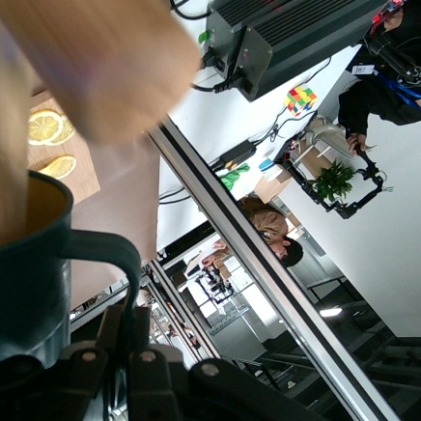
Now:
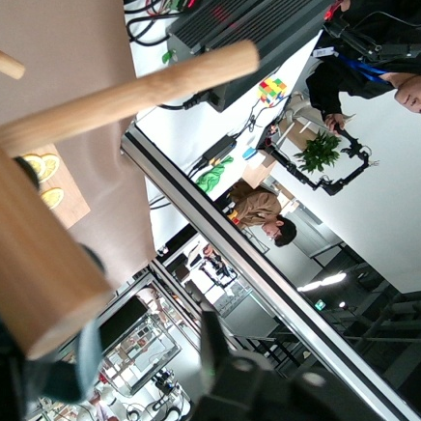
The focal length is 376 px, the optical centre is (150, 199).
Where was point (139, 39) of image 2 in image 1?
[179, 8]
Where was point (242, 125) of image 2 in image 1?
[265, 132]
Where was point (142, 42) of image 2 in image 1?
[182, 12]
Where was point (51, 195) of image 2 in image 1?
[64, 162]
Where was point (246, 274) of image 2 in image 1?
[256, 273]
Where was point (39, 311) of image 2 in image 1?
moved
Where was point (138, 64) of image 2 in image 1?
hidden
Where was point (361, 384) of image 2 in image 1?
[366, 407]
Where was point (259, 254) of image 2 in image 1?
[272, 254]
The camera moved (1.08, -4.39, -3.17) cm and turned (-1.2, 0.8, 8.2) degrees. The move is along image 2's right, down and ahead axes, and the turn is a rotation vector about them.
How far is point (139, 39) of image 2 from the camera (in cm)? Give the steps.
In image 1: (179, 8)
Lens distortion: small
Corrected for the turn = (179, 8) rotated by (1.2, -0.8, -8.2) degrees = (146, -4)
Parallax in y = -4 - 39 = -43 px
Pixels from centre = -4 - 199 = -203 px
Depth = (focal length · move down - pixels from centre · move ahead) / parallax = (376 · (-4.39) - (-203) · (-3.17)) / (-43) = (-1650.64 - 643.51) / (-43) = -2294.15 / (-43) = 53.4 cm
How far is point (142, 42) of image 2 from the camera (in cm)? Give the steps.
In image 1: (182, 12)
Lens distortion: small
Corrected for the turn = (182, 12) rotated by (1.2, -0.8, -8.2) degrees = (149, 0)
Parallax in y = 0 - 42 = -42 px
Pixels from centre = 0 - 199 = -199 px
Depth = (focal length · move down - pixels from centre · move ahead) / parallax = (376 · (-4.39) - (-199) · (-3.17)) / (-42) = (-1650.64 - 630.83) / (-42) = -2281.47 / (-42) = 54.3 cm
